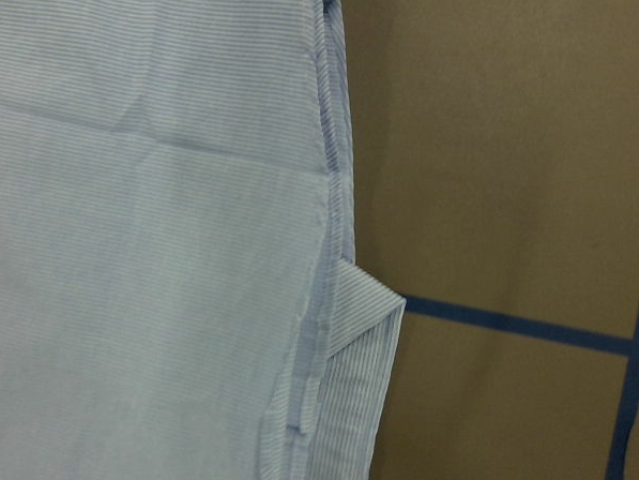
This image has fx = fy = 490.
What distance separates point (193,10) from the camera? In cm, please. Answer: 28.2 cm
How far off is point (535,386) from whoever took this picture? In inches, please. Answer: 10.8 in
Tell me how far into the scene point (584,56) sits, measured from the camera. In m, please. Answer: 0.275 m
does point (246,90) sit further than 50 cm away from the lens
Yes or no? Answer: no
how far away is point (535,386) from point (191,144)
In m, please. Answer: 0.239 m
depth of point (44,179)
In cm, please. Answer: 30.3 cm
